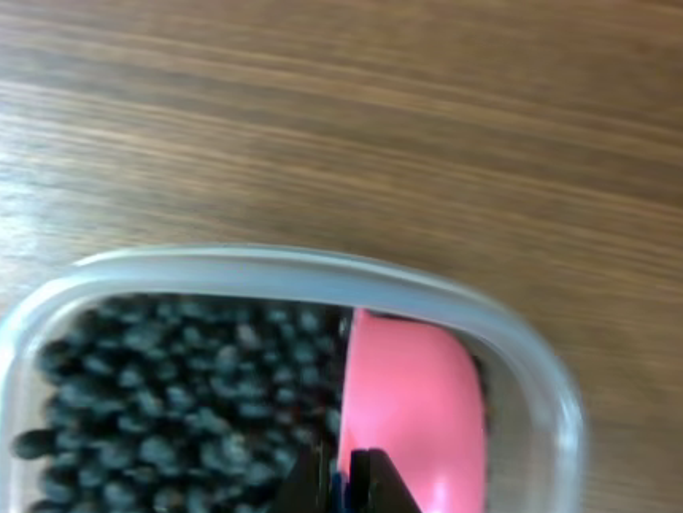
How far in the gripper's pointing direction does the bowl seen at (272, 272) lie beyond the fingertips?
around 5.2 centimetres
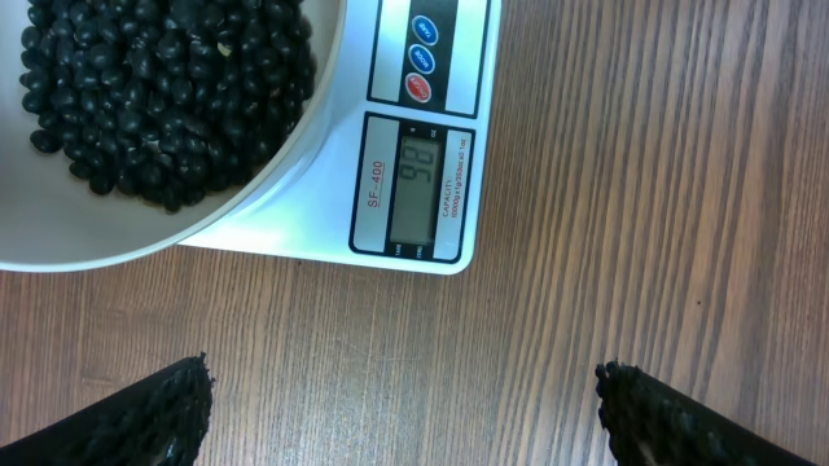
How far in the gripper's pointing direction does the bowl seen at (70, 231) lie beyond the fingertips?
around 6.3 centimetres
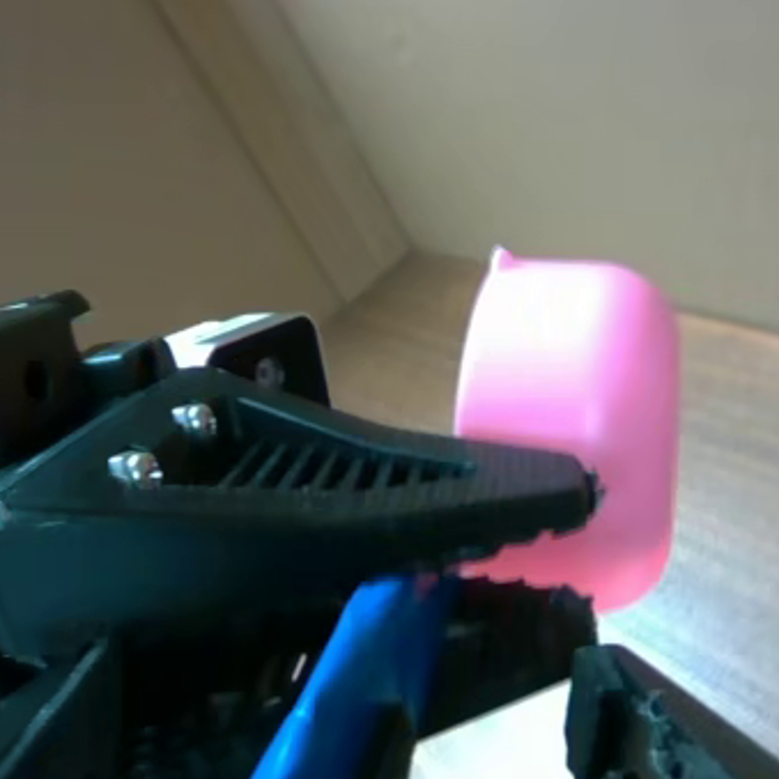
How far in the gripper's pointing direction does the pink scoop lie beyond the fingertips?
around 4.0 centimetres
